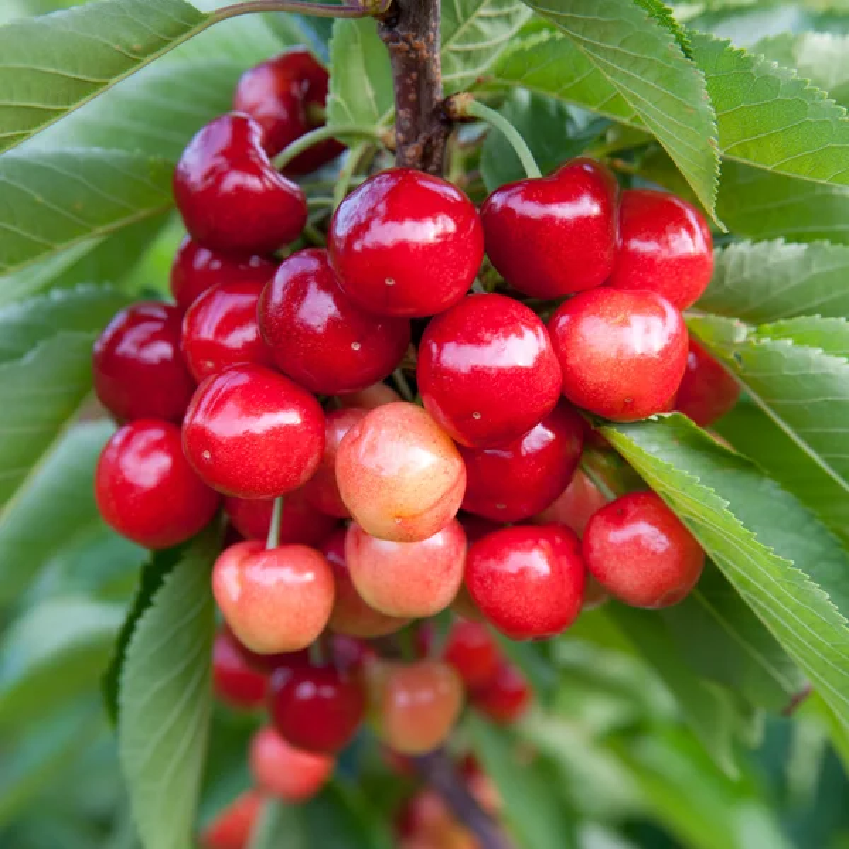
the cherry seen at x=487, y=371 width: 0.023 m
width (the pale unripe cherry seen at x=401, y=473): 0.019 m
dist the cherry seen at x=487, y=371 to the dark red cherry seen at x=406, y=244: 0.023 m
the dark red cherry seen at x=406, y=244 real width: 0.023 m
